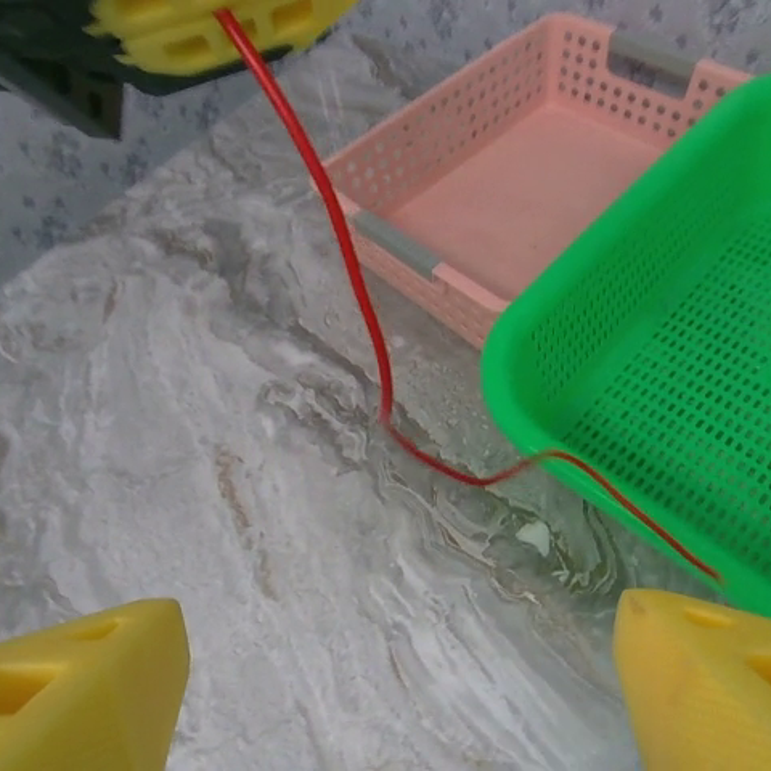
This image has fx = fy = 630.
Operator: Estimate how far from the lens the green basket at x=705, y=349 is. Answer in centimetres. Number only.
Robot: 43.0
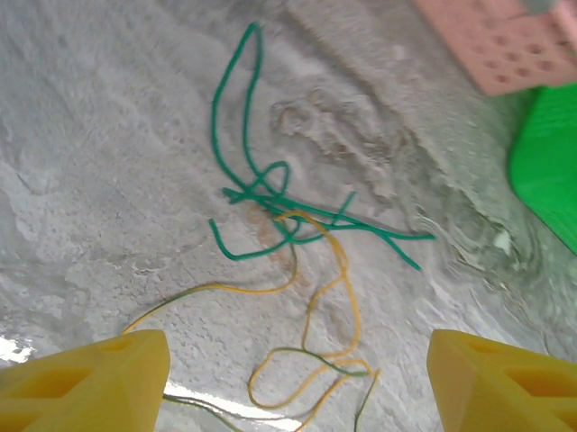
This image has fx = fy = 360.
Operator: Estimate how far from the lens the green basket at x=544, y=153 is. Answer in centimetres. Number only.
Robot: 25.8
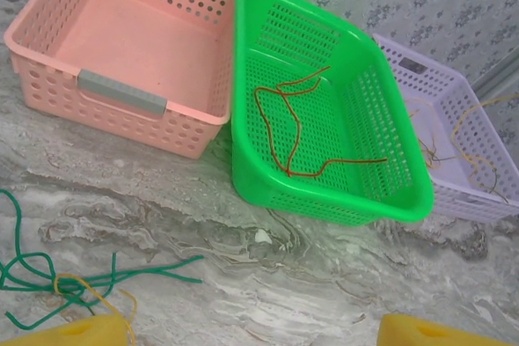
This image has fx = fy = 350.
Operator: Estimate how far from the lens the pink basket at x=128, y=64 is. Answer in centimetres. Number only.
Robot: 44.6
